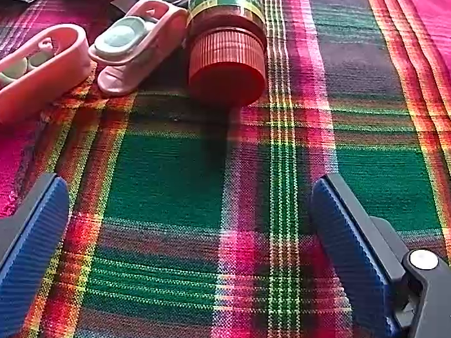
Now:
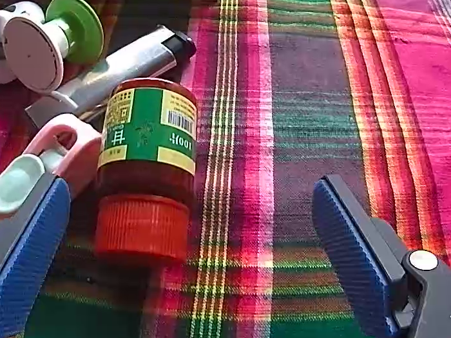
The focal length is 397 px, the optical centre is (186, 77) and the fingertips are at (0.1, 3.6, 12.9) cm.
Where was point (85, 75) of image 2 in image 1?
out of view
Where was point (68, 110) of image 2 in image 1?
[149, 2]
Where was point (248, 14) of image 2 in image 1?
out of view
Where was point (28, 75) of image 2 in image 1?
out of view
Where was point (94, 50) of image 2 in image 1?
out of view
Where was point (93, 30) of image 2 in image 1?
out of view
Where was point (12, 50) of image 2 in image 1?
out of view
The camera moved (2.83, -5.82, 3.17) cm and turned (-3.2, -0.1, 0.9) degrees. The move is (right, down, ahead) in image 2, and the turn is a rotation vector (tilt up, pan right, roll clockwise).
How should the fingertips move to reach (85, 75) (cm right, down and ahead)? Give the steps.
Match in image 1: out of view, so can't triangulate
Depth ≈ 16.1 cm
Right of the camera = (x − centre x) × depth / focal length = (85 − 186) × 16.1 / 397 = -4.1 cm
Down from the camera = (y − centre y) × depth / focal length = (75 − 77) × 16.1 / 397 = -0.1 cm
From the fingertips = (right, down, depth) − fingertips = (-4.1, -0.1, 16.1) − (0.1, 3.6, 12.9) = (-4.2, -3.7, 3.2) cm
Between the fingers? no
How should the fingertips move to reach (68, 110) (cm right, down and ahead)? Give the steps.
Match in image 1: (149, 2)
Lens distortion: small
Without the rotation = (149, 2) rotated by (3.2, 0.1, -0.9) degrees = (148, -21)
Parallax in y = -21 − 110 = -131 px
Pixels from centre = -21 − 77 = -98 px
Depth = (focal length × move down − pixels from centre × move ahead) / parallax = (397 × (-5.82) − (-98) × 3.17) / (-131) = (-2310.54 − (-310.66)) / (-131) = -1999.88 / (-131) = 15.3 cm
Right of the camera ≈ -4.7 cm
Down from the camera ≈ 1.3 cm
From the fingertips = (right, down, depth) − fingertips = (-4.7, 1.3, 15.3) − (0.1, 3.6, 12.9) = (-4.8, -2.3, 2.4) cm
Between the fingers? no
